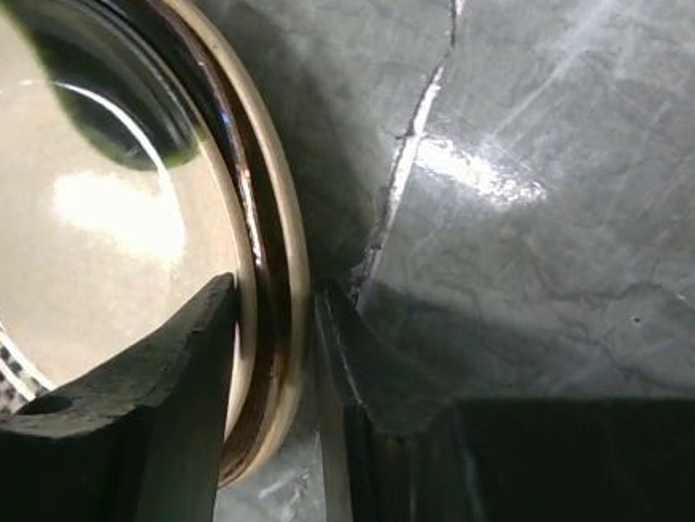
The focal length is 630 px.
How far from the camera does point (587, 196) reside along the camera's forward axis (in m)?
0.107

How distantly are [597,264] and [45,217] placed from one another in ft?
0.524

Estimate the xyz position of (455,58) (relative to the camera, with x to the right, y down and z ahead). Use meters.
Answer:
(0.020, -0.038, 0.116)

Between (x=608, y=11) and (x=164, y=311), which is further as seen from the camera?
(x=164, y=311)

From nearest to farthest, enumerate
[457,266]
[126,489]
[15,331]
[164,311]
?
[126,489] < [457,266] < [164,311] < [15,331]

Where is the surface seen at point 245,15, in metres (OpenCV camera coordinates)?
(-0.026, -0.062, 0.151)

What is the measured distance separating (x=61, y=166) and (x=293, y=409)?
10.0 centimetres

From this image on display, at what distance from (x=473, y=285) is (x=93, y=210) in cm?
11.4

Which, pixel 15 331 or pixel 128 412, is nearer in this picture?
pixel 128 412

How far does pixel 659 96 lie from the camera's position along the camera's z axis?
0.314ft

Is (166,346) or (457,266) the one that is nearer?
(166,346)

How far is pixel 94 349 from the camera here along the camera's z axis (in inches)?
7.61

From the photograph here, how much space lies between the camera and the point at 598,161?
0.342 ft

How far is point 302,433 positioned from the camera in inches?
6.95

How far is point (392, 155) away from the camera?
13.2cm

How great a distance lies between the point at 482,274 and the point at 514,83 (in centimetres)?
3.7

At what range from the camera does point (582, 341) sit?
0.115 metres

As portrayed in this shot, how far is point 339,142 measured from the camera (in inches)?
5.55

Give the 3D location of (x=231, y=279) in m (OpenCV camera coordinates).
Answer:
(-0.027, 0.004, 0.142)

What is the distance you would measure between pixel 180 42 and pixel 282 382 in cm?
8.1

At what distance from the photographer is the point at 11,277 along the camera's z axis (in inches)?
8.06

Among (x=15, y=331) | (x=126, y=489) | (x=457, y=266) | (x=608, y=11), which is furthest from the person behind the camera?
(x=15, y=331)
